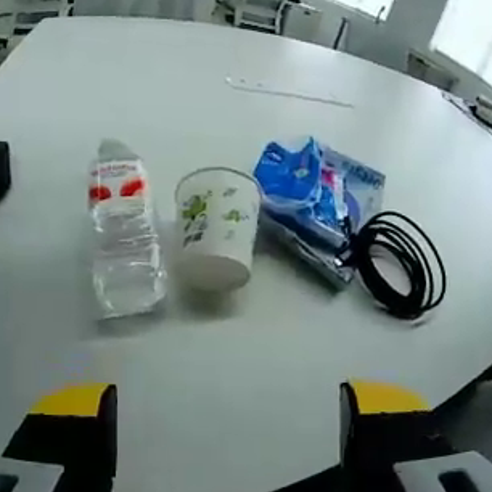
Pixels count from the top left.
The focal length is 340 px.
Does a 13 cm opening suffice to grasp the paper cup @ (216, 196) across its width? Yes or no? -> yes
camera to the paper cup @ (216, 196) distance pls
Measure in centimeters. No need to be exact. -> 25 cm
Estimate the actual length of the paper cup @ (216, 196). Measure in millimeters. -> 94 mm
